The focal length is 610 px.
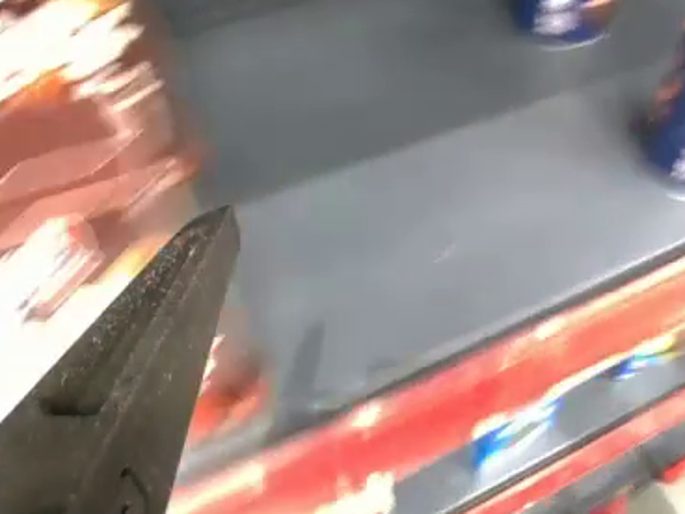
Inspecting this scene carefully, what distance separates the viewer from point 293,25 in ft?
1.336

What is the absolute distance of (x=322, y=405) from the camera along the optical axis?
26.4 centimetres

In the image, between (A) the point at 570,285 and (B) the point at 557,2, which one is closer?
(A) the point at 570,285

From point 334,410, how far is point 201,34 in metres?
0.267

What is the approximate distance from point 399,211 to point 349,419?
0.372 feet

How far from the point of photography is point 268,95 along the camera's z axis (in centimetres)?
37.1

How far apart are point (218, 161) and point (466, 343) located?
0.169 metres

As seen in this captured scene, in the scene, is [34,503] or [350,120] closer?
[34,503]

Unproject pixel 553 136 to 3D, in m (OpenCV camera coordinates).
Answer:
(0.124, -0.070, 0.341)

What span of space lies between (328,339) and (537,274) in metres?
0.107

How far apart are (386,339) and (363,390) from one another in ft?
0.085

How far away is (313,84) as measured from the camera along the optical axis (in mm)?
374

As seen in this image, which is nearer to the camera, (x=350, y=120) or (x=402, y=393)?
(x=402, y=393)

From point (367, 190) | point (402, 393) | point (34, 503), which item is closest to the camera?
point (34, 503)

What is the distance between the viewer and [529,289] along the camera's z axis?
28.8cm

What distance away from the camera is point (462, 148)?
0.339 metres

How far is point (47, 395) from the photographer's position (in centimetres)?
8.5

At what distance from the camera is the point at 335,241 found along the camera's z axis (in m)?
0.310

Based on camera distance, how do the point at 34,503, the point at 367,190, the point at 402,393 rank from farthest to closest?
the point at 367,190 → the point at 402,393 → the point at 34,503

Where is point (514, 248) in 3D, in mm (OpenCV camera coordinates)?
(88, -4, 301)

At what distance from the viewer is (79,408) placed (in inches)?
3.35

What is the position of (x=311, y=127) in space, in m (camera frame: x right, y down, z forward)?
(-0.016, -0.074, 0.354)
